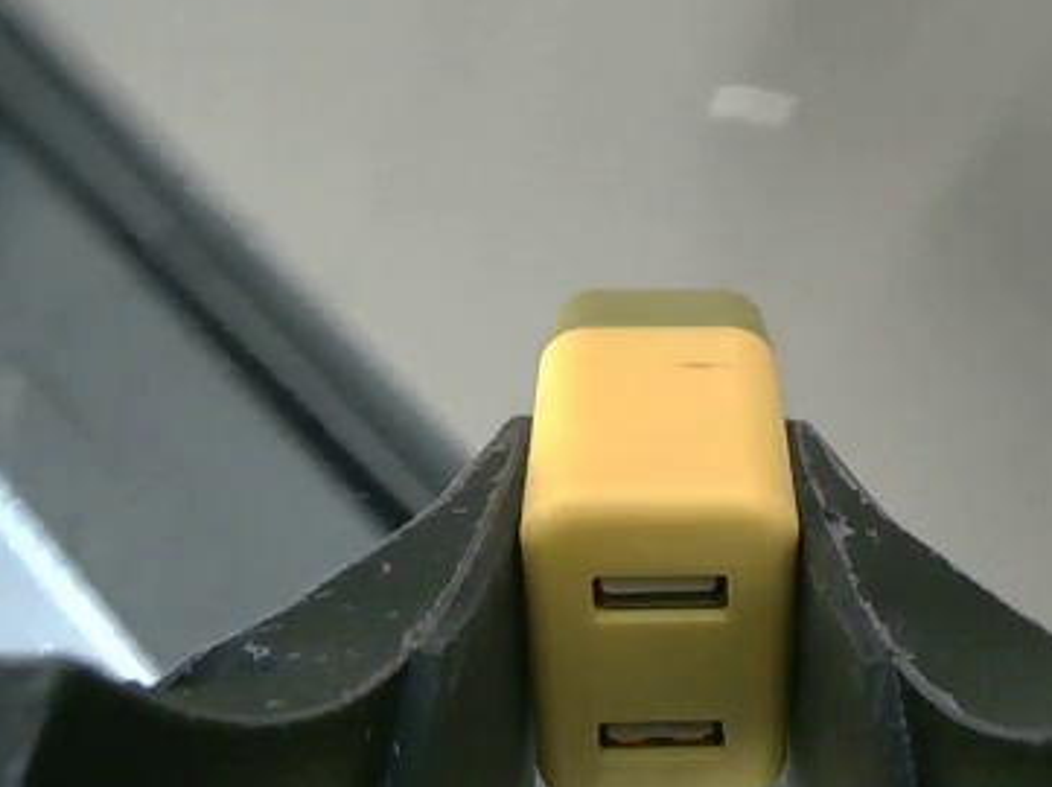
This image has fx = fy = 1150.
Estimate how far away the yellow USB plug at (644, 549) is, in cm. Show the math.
Physical size ≈ 2.5 cm
Edge pixels: (523, 549), (794, 549)
Size in the image = 794 - 523 = 271 px
Distance = focal length * physical size / size in the image = 1150 * 2.5 / 271 = 10.6 cm
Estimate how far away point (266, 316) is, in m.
0.316
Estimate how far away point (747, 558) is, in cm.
10.3
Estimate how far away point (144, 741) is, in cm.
3.2
